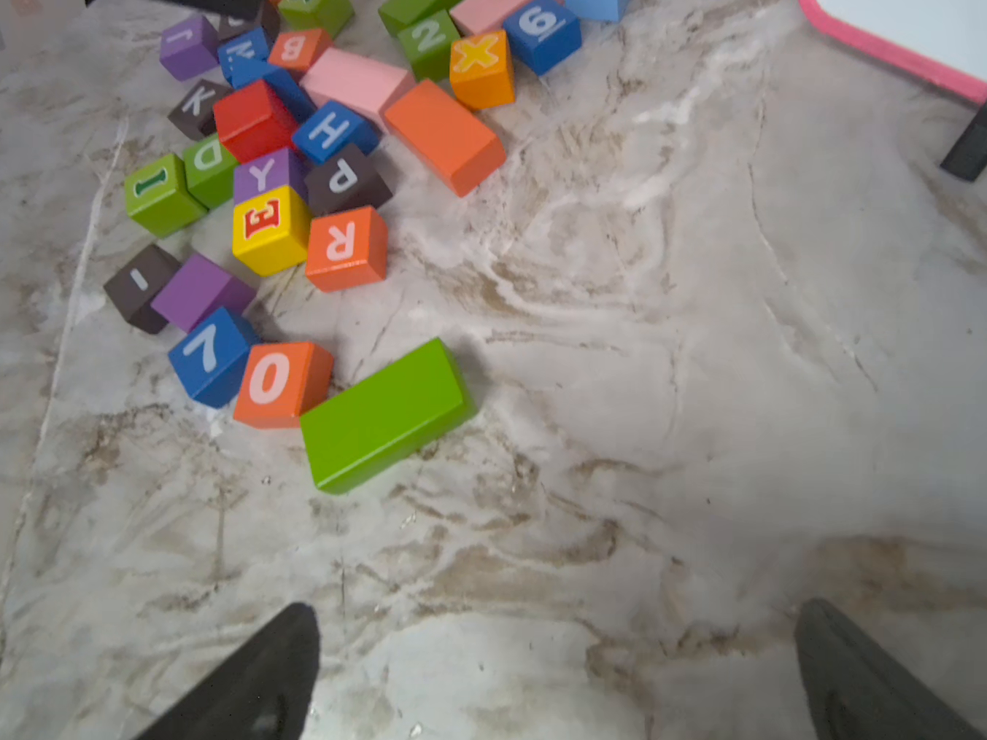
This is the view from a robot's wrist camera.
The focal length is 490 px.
Starting at the orange block at column 454, row 143 in the picture, which direction, right or left, leads horizontally to the blue cube at column 206, row 359?

Left.

With the picture turned half a revolution, where would the blue cube at column 206, row 359 lie relative to the gripper, left or right?

Right.

If the yellow cube at column 270, row 219 had to be moved to sit on the centre marker, should it go right or left?

Right.

Of the gripper's left or right sides in the wrist camera view, which one lacks the plain green bar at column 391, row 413?

Right.

In the camera's view, which direction should the gripper travel to reach the plain green bar, right or left?

Left.

